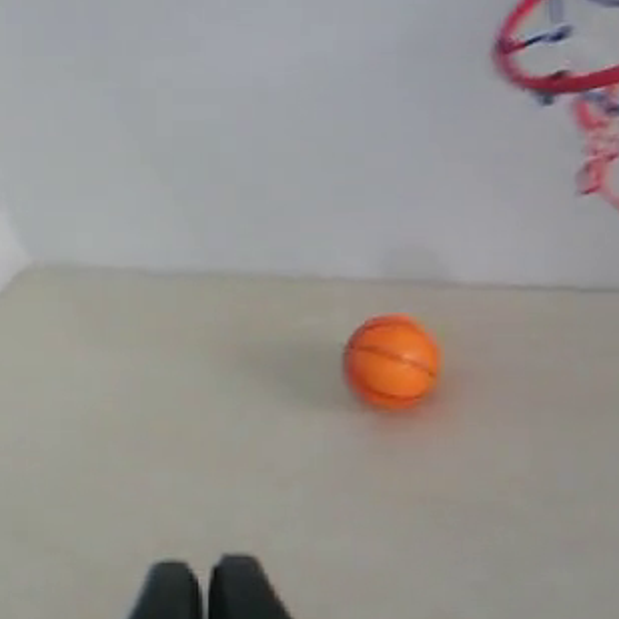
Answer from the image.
The orange ball: how wide?
0.061 meters
How far into the scene is the orange ball, counting from the camera?
0.633 meters
